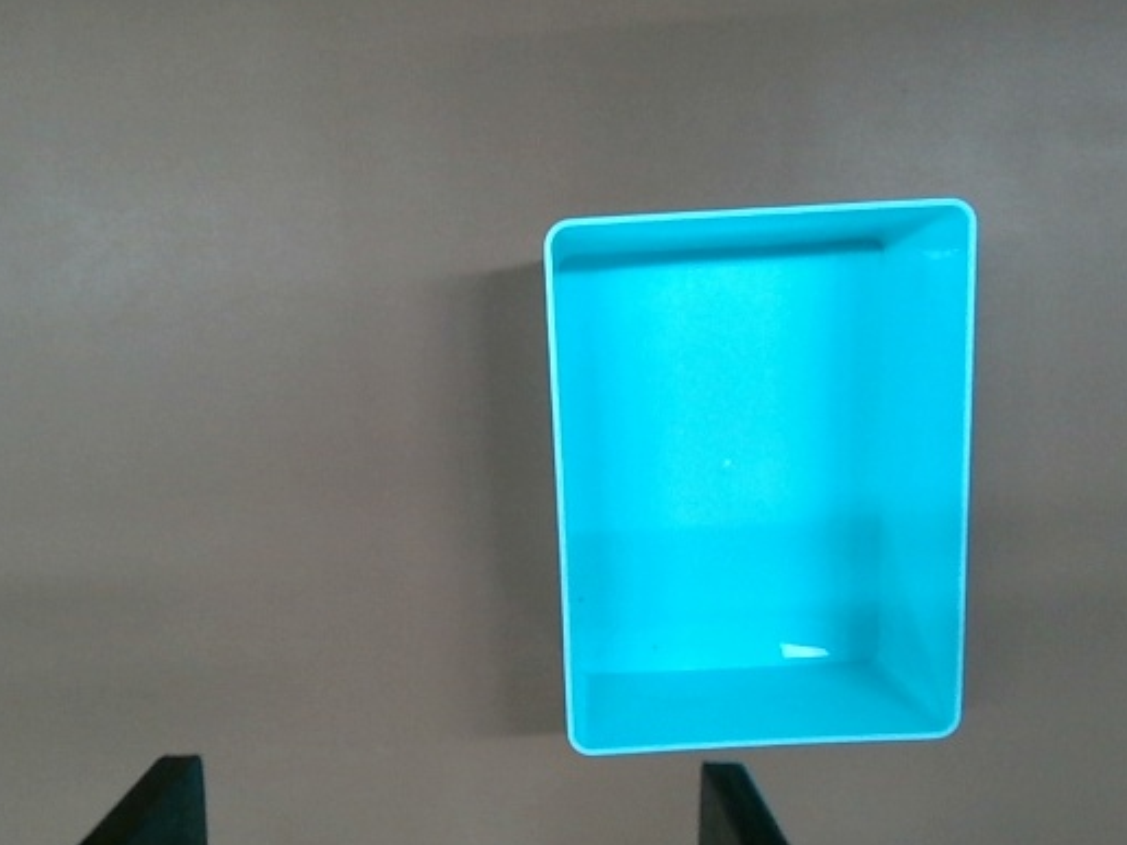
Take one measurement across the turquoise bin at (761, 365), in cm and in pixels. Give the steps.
Physical size ≈ 25.3 cm
Edge pixels: (558, 487), (968, 467)
Size in the image = √((968 - 558)² + (487 - 467)²) = 410 px
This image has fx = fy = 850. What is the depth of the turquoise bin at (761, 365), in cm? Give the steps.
Depth = focal length · physical size / size in the image = 850 · 25.3 / 410 = 52.5 cm
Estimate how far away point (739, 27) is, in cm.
54.2
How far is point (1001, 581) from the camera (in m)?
0.589
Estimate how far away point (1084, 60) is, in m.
0.539
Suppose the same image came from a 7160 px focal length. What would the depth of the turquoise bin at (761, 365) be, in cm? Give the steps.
Depth = focal length · physical size / size in the image = 7160 · 25.3 / 410 = 441.8 cm
